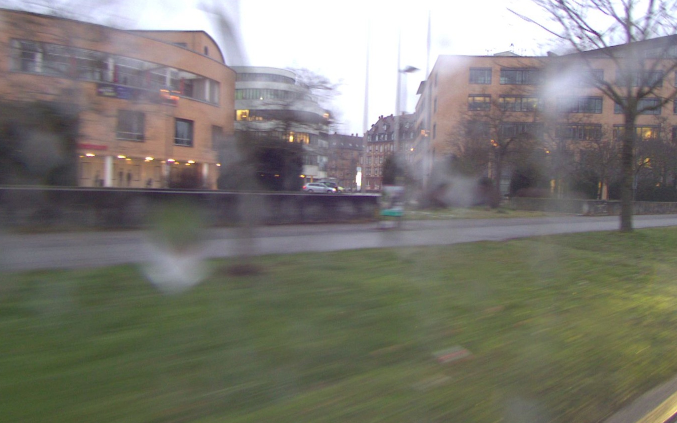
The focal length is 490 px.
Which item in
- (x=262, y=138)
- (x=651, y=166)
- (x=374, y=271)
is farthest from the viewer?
(x=651, y=166)

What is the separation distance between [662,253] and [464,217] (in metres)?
8.94

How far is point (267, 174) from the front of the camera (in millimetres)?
23447

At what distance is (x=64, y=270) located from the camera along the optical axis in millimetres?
6082

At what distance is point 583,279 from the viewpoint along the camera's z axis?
7.62 metres

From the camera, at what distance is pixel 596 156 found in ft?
118

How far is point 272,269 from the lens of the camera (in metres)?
6.53

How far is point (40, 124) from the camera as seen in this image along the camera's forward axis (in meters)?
15.6

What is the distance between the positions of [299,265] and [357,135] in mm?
16615

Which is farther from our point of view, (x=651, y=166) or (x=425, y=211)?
(x=651, y=166)

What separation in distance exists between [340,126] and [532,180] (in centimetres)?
2296

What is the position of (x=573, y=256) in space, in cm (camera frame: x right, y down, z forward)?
(480, 89, 1013)

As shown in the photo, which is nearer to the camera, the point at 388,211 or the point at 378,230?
the point at 378,230

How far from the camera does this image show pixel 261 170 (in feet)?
74.9

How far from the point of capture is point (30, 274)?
5759 millimetres

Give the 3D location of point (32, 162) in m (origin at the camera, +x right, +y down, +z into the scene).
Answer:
(-9.68, -1.48, 15.56)

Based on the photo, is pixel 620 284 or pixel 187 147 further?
pixel 187 147

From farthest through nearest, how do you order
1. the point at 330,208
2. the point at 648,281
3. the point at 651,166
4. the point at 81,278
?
1. the point at 651,166
2. the point at 330,208
3. the point at 648,281
4. the point at 81,278

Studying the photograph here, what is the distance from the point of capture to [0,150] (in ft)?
51.2

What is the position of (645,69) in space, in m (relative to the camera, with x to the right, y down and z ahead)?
(8.50, -3.78, 13.59)

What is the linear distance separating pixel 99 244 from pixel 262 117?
38.5 feet

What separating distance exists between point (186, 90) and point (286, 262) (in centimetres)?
4688

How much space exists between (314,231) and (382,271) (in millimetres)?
5334
